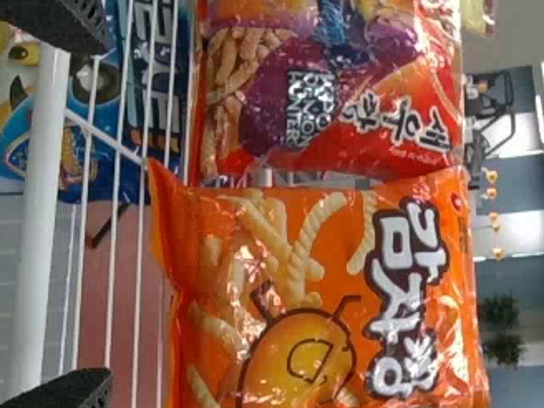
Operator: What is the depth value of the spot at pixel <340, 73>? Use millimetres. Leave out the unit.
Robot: 410
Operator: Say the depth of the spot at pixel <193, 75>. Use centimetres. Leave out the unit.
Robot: 41.9
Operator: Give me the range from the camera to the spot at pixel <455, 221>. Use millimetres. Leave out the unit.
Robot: 412
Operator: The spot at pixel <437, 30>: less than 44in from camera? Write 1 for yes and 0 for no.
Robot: 1
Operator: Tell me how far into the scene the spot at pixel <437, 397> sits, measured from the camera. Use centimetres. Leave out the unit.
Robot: 39.0
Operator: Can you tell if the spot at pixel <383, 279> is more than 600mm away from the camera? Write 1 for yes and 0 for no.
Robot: 0
